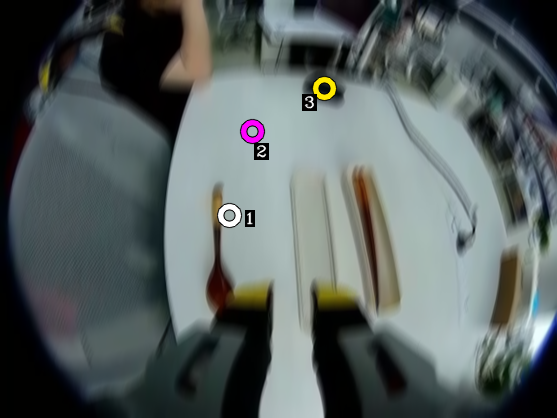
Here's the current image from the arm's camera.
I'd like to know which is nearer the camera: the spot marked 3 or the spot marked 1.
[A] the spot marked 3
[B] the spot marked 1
B
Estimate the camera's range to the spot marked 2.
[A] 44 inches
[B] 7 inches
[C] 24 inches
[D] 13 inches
D
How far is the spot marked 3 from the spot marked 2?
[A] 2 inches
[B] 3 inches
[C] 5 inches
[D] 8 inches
D
